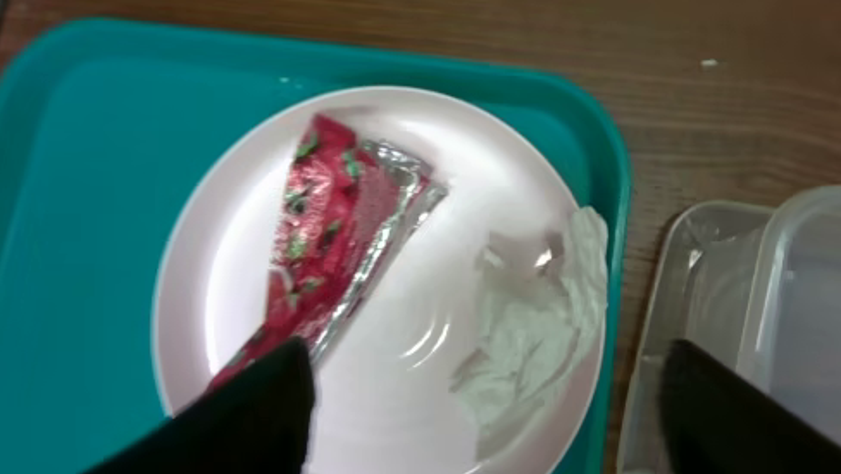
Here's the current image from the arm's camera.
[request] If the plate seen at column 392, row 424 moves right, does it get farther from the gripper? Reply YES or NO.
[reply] NO
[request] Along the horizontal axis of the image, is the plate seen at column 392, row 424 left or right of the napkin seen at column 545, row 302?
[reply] left
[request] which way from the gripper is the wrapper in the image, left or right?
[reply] left
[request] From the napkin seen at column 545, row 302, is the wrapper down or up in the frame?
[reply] up
